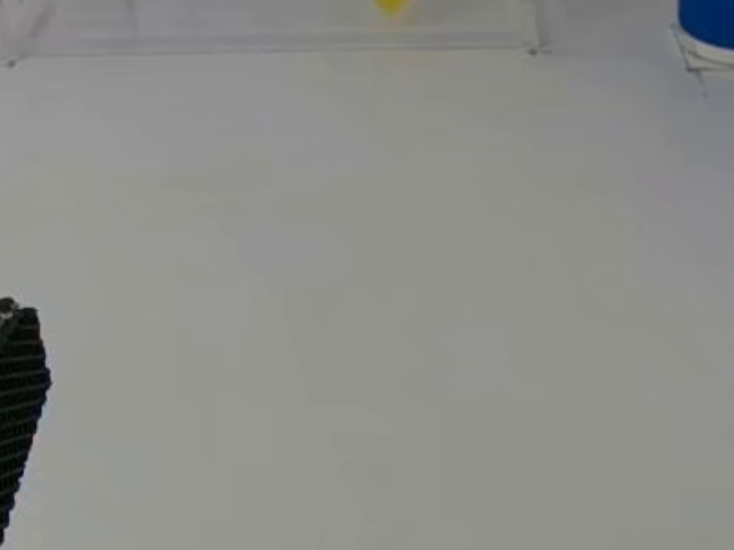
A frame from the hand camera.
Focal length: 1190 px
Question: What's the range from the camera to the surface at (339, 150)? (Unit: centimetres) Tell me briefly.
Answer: The depth at the surface at (339, 150) is 45.8 cm.

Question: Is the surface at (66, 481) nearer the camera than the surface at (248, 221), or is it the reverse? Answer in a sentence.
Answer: Between the surface at (66, 481) and the surface at (248, 221), the one more in the foreground is the surface at (66, 481).

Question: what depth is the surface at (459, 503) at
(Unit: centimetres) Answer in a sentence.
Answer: From the lens, the surface at (459, 503) is about 29.9 cm away.

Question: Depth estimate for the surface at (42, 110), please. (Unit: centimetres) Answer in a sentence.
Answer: The photo places the surface at (42, 110) at a depth of 49.6 cm.

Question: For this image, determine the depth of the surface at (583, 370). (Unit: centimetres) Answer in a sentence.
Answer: Seen from the camera, the surface at (583, 370) lies at a depth of 34.3 cm.

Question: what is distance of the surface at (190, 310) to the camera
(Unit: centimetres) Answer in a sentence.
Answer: Seen from the camera, the surface at (190, 310) lies at a depth of 37.4 cm.

